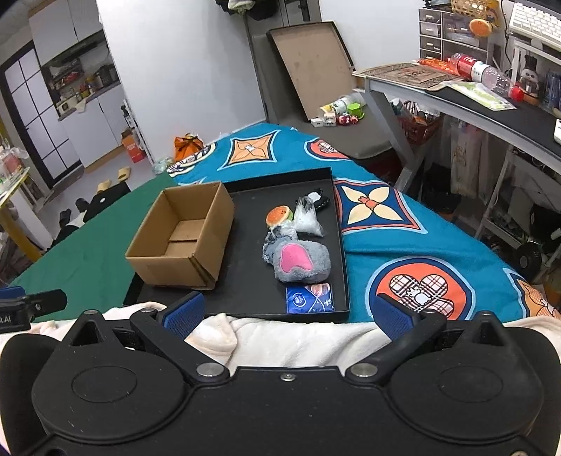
the point at 240,107 camera range: 169.6 centimetres
the point at 113,392 distance from viewpoint: 3.9 centimetres
the point at 453,211 range from camera: 74.2 centimetres
camera-to-point at 120,323 distance: 7.7 centimetres
estimated 3D distance, the point at 240,107 to the point at 113,392: 191.6 centimetres
the point at 318,7 z distance from camera: 85.1 centimetres
the point at 328,270 distance from viewpoint: 37.6 centimetres
